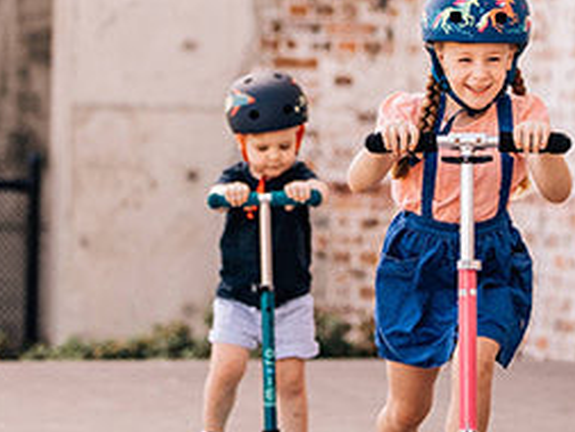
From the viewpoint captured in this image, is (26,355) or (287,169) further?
(26,355)

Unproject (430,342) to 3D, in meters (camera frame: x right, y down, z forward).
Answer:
(0.38, 0.33, 5.99)

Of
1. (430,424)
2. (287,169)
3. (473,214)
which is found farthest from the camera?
(430,424)

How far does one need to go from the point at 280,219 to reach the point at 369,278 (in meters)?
5.80

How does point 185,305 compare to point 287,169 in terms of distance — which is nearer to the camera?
point 287,169

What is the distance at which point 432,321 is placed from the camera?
236 inches

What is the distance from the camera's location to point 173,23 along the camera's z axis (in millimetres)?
13230

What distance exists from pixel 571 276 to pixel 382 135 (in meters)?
5.95

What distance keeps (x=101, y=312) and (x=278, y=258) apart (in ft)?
19.4

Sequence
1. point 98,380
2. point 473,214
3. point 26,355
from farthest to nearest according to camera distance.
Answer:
point 26,355
point 98,380
point 473,214

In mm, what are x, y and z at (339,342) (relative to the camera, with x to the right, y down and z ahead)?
(285, 688, 12382)

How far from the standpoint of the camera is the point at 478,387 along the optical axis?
5895 mm

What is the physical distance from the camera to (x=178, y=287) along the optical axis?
524 inches

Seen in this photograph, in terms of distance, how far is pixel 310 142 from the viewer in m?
13.2

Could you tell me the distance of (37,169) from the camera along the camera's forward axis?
1386 cm

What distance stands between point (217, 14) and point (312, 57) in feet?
2.00

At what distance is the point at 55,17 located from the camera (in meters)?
13.3

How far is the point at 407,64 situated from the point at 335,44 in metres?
0.44

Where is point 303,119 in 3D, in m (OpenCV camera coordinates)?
(0.05, -0.32, 7.52)

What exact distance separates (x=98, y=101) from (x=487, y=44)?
760 centimetres

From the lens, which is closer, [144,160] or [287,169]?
[287,169]

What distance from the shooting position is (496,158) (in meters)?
5.97

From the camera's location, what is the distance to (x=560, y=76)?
1156cm
